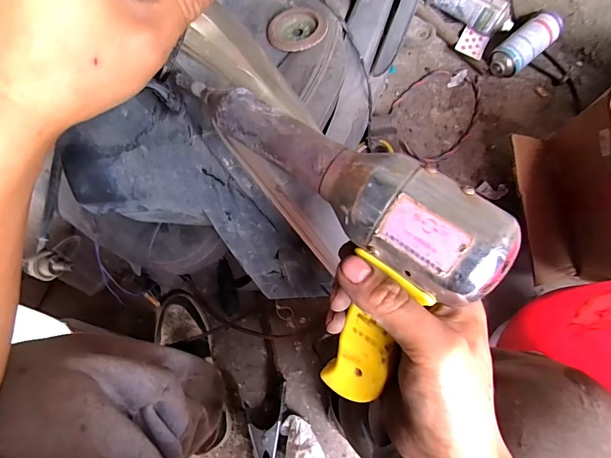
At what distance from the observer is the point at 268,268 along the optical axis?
1.134 ft

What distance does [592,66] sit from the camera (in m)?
0.759

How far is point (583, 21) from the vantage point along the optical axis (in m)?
0.716

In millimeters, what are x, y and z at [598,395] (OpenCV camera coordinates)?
(190, 108, 245)

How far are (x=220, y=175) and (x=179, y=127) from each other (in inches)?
1.92

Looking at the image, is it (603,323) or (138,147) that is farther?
(603,323)

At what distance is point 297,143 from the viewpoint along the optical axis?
217 millimetres

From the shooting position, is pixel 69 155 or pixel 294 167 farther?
pixel 69 155

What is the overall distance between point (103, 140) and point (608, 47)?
89.1 centimetres

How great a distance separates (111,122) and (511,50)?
0.741 metres

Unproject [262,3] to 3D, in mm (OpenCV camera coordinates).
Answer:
(-61, -318, 532)

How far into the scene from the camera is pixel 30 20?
15.0 cm

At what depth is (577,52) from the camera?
0.764m

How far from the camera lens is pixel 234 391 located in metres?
0.680

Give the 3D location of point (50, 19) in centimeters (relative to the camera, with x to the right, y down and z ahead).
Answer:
(-10.3, -8.5, 15.1)

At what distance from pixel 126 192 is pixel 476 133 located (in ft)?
2.273

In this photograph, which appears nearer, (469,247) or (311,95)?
(469,247)

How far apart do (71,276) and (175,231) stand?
0.383 metres

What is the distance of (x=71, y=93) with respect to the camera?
0.164 m

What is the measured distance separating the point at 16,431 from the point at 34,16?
0.781 feet

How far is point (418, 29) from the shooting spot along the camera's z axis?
2.531 feet

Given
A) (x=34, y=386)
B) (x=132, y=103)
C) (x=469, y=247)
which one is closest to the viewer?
(x=469, y=247)

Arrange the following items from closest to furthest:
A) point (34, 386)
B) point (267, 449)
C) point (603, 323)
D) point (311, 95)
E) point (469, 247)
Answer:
point (469, 247) < point (34, 386) < point (603, 323) < point (311, 95) < point (267, 449)
